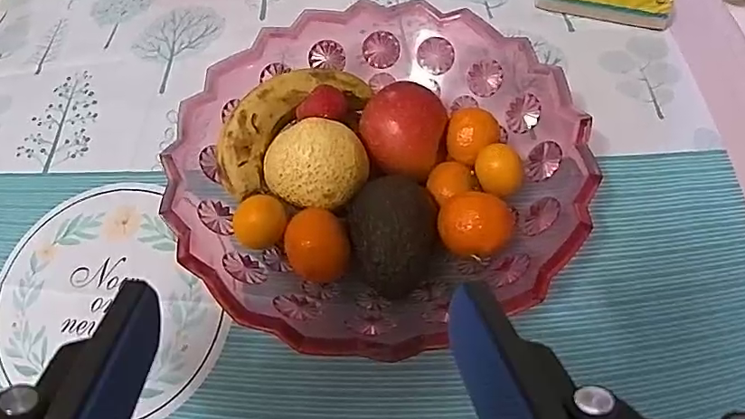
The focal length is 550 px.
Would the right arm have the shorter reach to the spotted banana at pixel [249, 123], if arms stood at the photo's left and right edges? no
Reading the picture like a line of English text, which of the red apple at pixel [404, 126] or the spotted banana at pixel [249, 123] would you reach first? the spotted banana
